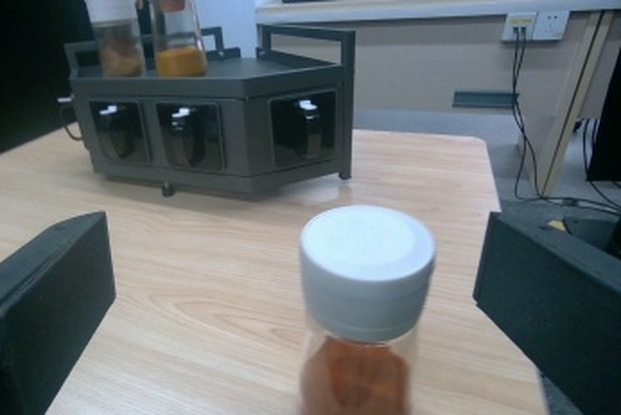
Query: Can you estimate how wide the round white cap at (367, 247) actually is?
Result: 5.8 cm
